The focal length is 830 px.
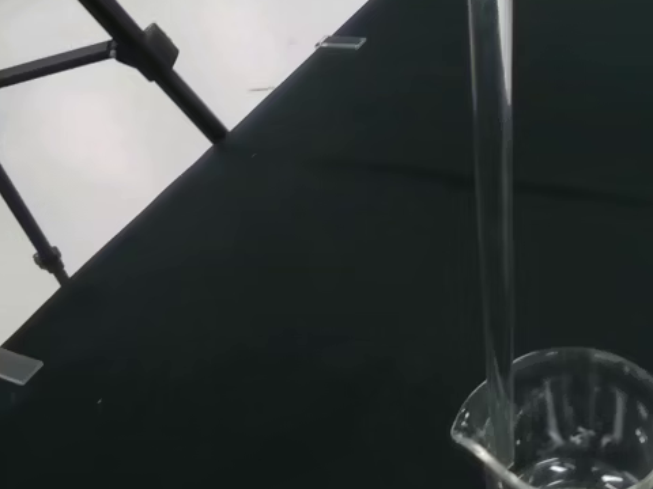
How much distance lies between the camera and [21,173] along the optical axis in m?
2.20

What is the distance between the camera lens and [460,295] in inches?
18.82

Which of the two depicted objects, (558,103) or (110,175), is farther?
(110,175)

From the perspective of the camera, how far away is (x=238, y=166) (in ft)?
2.09

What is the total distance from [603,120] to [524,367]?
1.113ft

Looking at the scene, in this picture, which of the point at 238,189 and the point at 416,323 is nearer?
the point at 416,323

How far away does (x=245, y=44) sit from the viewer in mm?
2500

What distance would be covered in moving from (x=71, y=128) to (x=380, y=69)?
1.79 meters

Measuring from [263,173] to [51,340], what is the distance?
0.19m

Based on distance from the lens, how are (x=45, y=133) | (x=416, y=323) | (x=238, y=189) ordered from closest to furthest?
(x=416, y=323) < (x=238, y=189) < (x=45, y=133)

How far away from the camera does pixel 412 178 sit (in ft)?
1.90

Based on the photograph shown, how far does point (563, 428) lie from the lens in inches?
12.70

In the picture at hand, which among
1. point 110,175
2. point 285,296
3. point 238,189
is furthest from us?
point 110,175

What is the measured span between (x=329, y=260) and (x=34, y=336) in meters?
0.19

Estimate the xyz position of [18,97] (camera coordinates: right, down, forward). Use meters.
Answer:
(-0.927, -0.447, 2.552)

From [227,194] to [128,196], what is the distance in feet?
4.76

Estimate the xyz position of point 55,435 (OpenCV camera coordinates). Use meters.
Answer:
(-0.145, 0.102, 0.459)

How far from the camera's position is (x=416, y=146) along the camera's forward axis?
61.2cm

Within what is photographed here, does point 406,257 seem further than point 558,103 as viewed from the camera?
No

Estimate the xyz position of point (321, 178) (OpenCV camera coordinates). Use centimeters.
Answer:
(-0.3, -4.8, 60.1)

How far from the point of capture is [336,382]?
44.5 centimetres

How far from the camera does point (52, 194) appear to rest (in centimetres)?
208.3

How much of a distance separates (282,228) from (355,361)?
14.1cm
